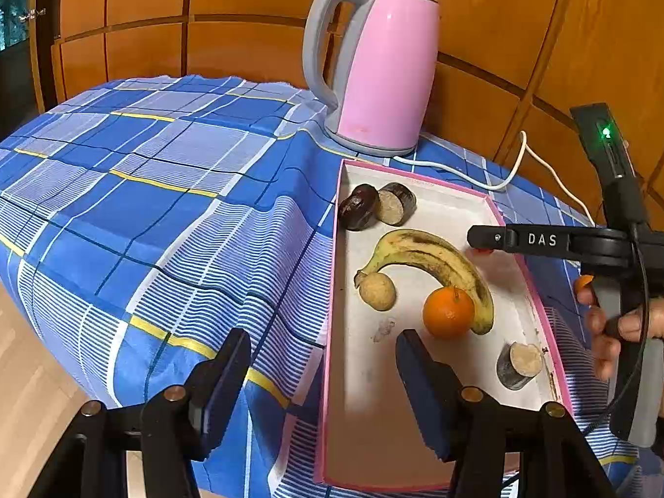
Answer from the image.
distance from the dark fruit at (x=358, y=213) to the small tan fruit at (x=377, y=291) is roughly 7.7 cm
The width of the small tan fruit at (x=377, y=291) is 2.7 cm.
From the viewpoint of this photo, the small tan fruit at (x=377, y=291) is 20.8 cm away.
From where the picture was taken, the pink kettle is about 31.4 cm away.
